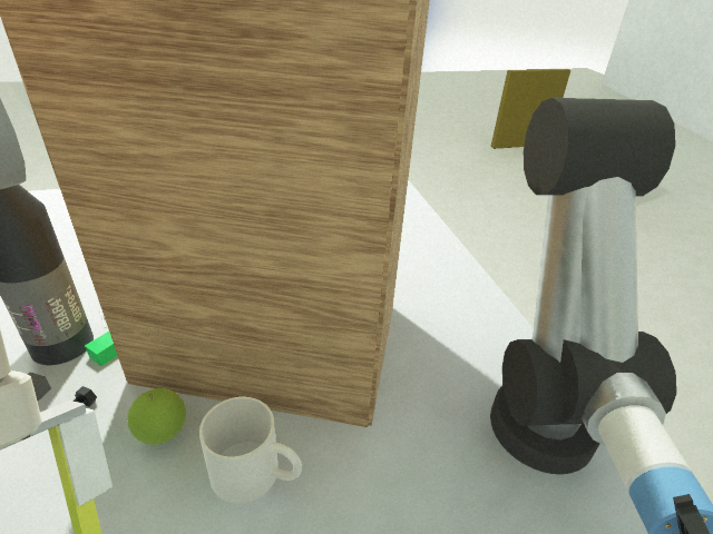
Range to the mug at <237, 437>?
Roughly 0.612 m from the viewpoint.
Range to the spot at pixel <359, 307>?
Roughly 0.533 m from the viewpoint.
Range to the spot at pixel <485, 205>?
Roughly 2.763 m from the viewpoint.
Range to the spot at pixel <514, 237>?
Roughly 2.486 m from the viewpoint.
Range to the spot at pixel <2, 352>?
Roughly 0.252 m from the viewpoint.
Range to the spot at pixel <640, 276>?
Roughly 2.252 m from the viewpoint.
